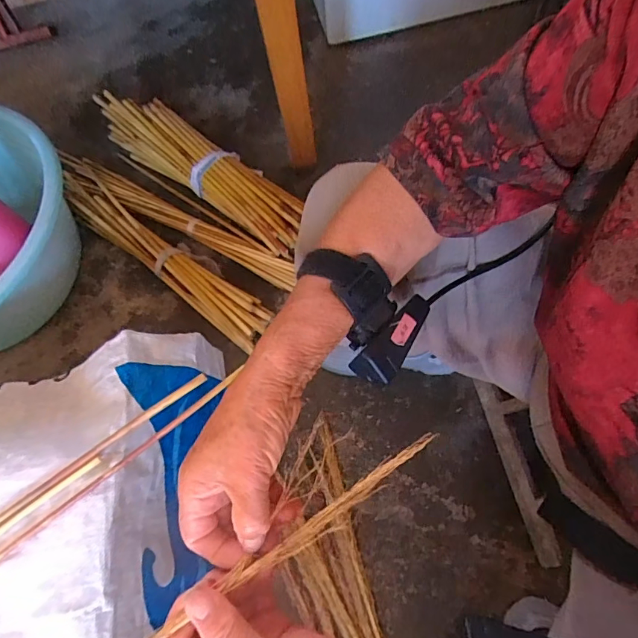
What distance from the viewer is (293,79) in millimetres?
732

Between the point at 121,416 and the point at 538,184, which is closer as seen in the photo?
the point at 538,184

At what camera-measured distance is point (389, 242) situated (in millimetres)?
300

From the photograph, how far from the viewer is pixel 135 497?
0.451 m

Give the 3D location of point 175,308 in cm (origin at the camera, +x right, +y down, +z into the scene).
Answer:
(-26.0, -1.9, 82.0)

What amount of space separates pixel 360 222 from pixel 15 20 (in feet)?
4.011

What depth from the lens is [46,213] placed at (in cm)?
70.8

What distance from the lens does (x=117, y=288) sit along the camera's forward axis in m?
0.843

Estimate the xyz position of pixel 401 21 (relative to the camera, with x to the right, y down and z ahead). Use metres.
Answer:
(0.200, -0.720, 1.092)

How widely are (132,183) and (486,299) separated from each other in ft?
2.446

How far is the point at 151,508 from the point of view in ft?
1.552

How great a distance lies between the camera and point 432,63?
930mm

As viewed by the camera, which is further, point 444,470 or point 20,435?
point 444,470

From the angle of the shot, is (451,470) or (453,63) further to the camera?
(453,63)

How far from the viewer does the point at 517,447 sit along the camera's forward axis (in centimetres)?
64.4

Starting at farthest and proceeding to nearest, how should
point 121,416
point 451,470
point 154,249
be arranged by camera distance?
point 154,249 → point 451,470 → point 121,416

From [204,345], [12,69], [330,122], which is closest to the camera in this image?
[204,345]

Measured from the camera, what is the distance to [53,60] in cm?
103.0

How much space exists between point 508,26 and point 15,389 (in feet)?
3.360

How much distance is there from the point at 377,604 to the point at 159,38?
3.798 ft

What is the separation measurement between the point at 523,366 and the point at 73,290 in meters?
0.787

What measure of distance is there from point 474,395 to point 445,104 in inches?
19.64

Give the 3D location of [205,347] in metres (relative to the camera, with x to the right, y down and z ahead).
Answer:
(-0.146, 0.036, 0.580)
